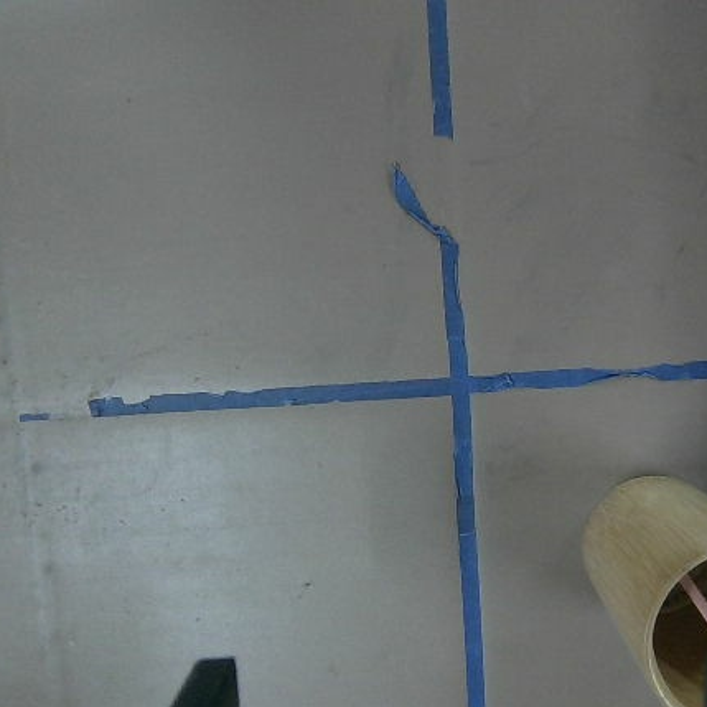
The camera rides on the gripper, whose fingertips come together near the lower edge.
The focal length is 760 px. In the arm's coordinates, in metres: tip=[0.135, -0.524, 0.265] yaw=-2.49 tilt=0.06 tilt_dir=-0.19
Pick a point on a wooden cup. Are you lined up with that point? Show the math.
Wooden cup: pixel (658, 531)
Going straight down, the gripper lands at: (453, 476)
Error right in the image ≈ 0.090 m
Error up in the image ≈ -0.014 m
Image right, in the arm's axes = (cos(yaw), sin(yaw)) = (cos(-2.49), sin(-2.49)) = (-0.795, -0.606)
Image up, in the arm's axes = (-sin(yaw), cos(yaw)) = (0.606, -0.795)
Move = error right × image right + error up × image up = 0.090 × (-0.795, -0.606) + (-0.014) × (0.606, -0.795) = (-0.080, -0.043) m
New position = tip + move = (0.135, -0.524) + (-0.080, -0.043) = (0.055, -0.567) m
Length of the move = √((-0.080)² + (-0.043)²) = 0.091 m
Lined up (within 0.02 m)? 0.091 ≥ 0.02, so no
